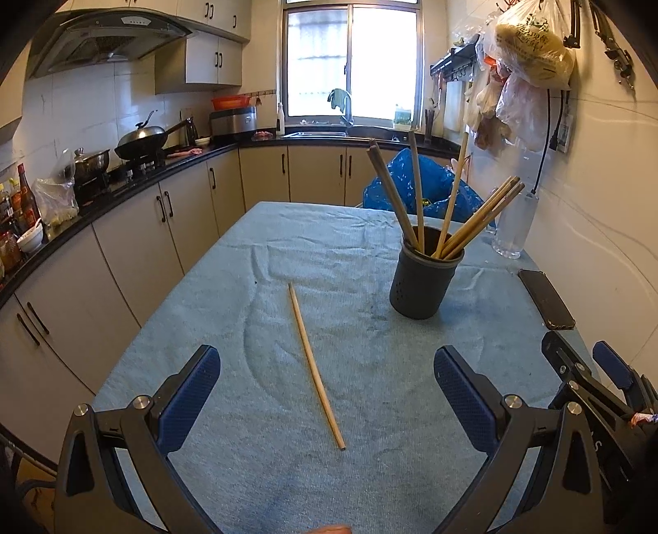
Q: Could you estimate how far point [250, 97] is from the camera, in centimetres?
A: 166.1 centimetres
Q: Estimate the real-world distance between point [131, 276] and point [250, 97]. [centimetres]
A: 171.6 centimetres
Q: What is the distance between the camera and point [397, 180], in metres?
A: 0.785 metres
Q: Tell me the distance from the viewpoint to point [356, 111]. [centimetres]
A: 172.4 centimetres
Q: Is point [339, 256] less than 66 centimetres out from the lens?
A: Yes
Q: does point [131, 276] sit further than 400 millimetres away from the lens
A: Yes
